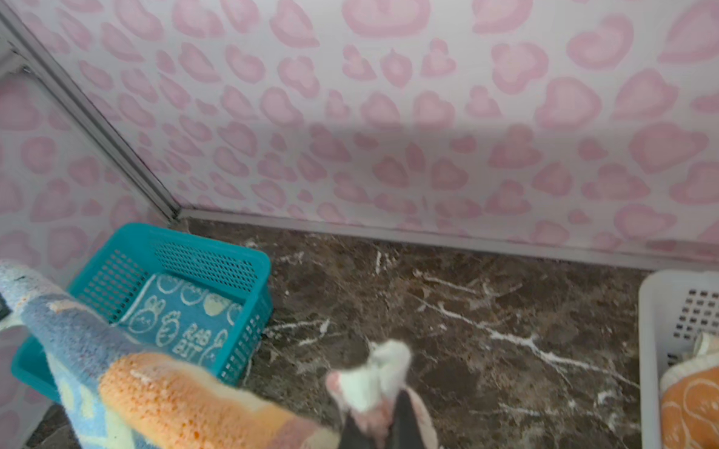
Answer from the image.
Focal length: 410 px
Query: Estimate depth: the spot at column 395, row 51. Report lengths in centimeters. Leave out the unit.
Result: 46.6
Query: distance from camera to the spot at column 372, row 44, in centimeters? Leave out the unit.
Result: 46.9
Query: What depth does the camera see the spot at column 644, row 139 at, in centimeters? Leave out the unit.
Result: 44.5
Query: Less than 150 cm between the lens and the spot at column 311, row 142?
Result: Yep.
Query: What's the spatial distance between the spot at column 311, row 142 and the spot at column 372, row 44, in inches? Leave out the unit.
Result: 8.2
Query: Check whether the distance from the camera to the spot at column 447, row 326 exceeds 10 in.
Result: Yep.
